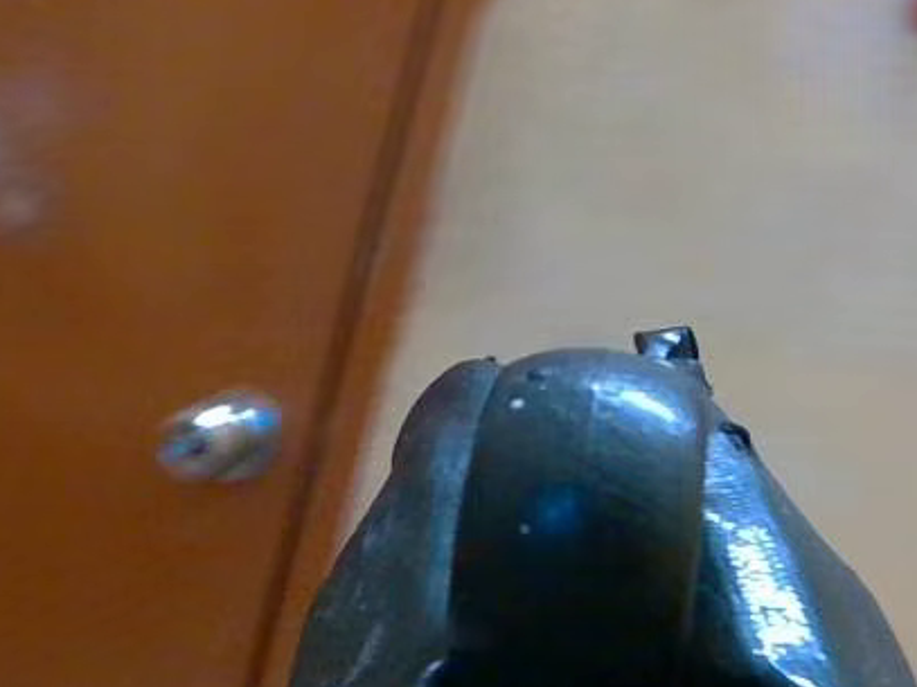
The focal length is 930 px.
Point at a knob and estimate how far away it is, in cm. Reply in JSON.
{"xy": [215, 435], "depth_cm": 59.0}
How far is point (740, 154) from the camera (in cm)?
53.6
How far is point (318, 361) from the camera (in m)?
0.583
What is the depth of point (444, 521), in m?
0.067
